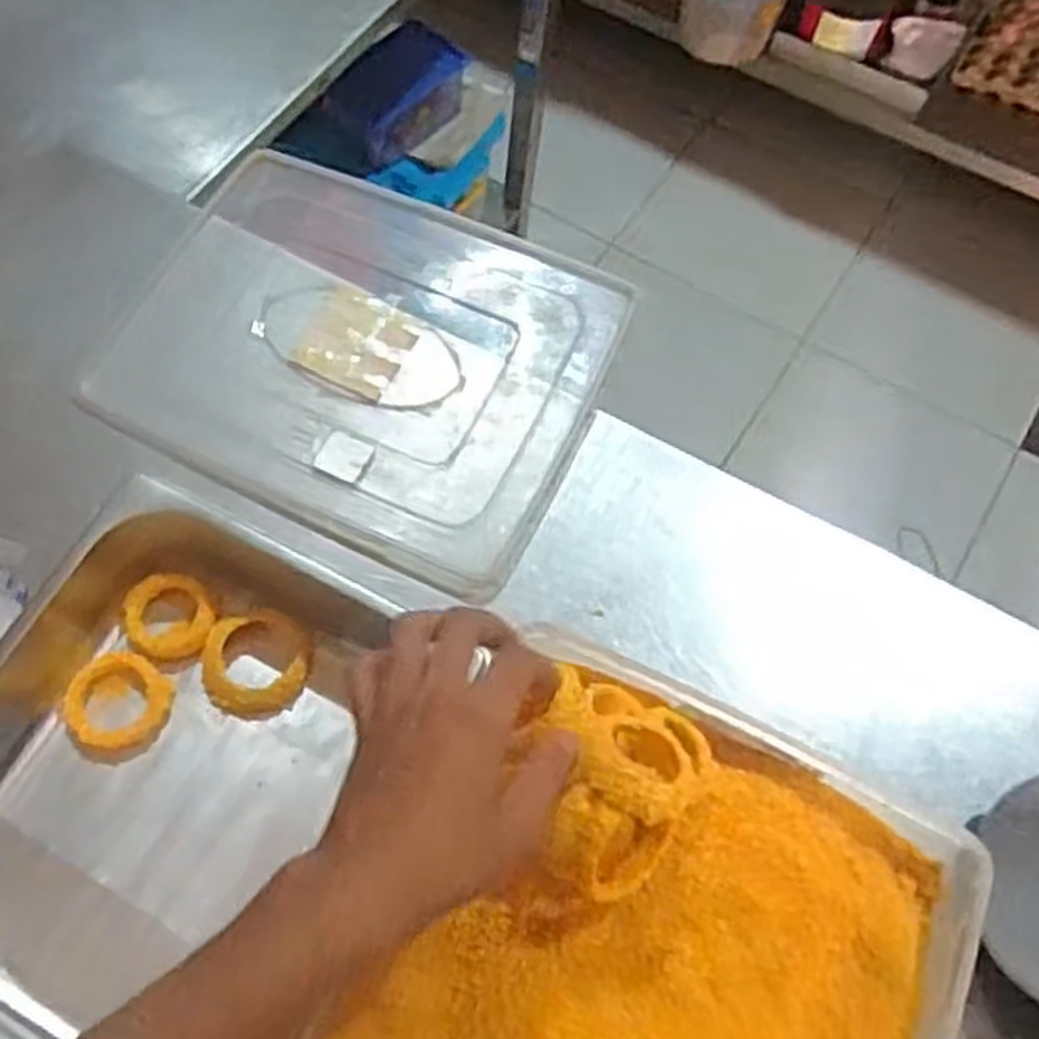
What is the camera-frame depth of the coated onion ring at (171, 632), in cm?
64.5
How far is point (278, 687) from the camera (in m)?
0.629
